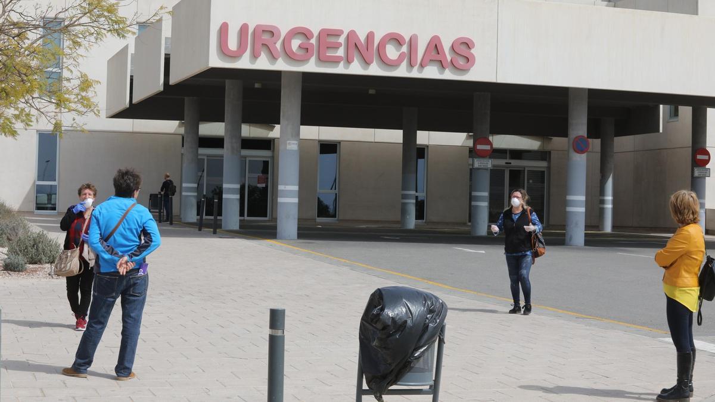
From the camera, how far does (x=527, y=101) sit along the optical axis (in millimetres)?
31812

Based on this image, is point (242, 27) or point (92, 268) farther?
point (242, 27)

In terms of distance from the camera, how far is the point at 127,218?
22.5ft

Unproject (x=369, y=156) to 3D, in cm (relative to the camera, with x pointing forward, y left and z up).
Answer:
(4031, -57, 208)

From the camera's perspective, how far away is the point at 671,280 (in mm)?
6758

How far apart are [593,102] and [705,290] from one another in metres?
27.1

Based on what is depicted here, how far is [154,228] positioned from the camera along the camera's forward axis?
6875 mm

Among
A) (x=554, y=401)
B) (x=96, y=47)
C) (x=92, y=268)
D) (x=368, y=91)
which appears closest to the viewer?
(x=554, y=401)

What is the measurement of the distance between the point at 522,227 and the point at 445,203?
30.3 meters

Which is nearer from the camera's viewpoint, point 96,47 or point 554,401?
point 554,401

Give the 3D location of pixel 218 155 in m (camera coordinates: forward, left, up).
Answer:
(38.38, 6.15, 2.04)

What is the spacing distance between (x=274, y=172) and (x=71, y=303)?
99.1ft

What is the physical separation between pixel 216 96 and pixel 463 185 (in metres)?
15.7

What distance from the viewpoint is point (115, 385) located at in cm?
646

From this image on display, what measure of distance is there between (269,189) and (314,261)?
22381 mm

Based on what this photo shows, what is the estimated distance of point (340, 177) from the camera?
4003 cm

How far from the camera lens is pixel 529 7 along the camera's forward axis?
22484 millimetres

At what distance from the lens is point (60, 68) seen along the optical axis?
15914 millimetres

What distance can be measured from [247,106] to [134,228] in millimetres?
27142

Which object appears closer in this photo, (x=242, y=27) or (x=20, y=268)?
(x=20, y=268)

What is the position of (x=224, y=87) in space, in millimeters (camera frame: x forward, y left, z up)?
(29094, 4483, 3831)

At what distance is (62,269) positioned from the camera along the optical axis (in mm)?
8445

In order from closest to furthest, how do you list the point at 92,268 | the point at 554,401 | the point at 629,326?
the point at 554,401, the point at 92,268, the point at 629,326
